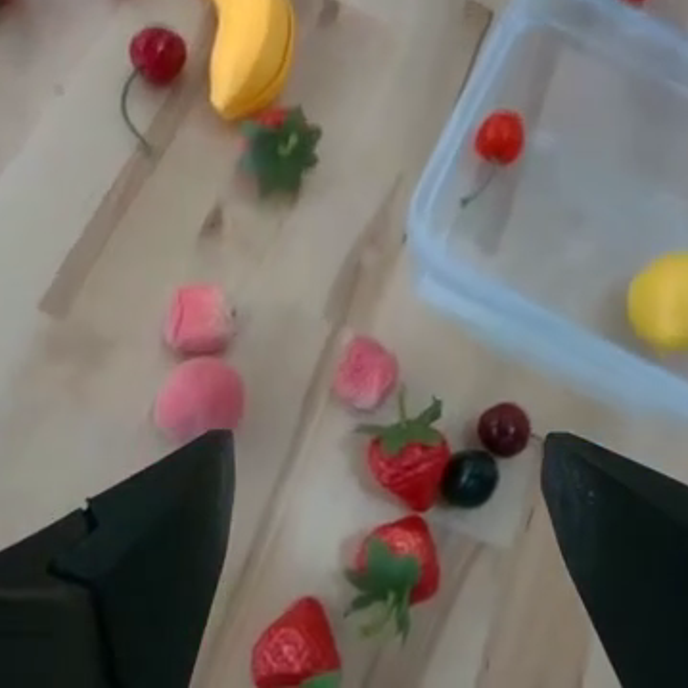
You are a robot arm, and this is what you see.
Q1. Please estimate how far the strawberry seen at <298, 662> lies from the lemon seen at <681, 292>.
A1. Approx. 8.5 inches.

Q2. The pink berry seen at <365, 378> width?
A2. Approx. 0.9 inches.

Q3. Estimate the distance between the camera and the lemon.
A3. Approx. 10.5 inches.

Q4. What gripper opening do I need for the cherry seen at <503, 430>?
A4. Approx. 0.8 inches.

Q5. Which is the more distant of the strawberry seen at <298, 662> and the cherry seen at <503, 430>?
A5. The cherry.

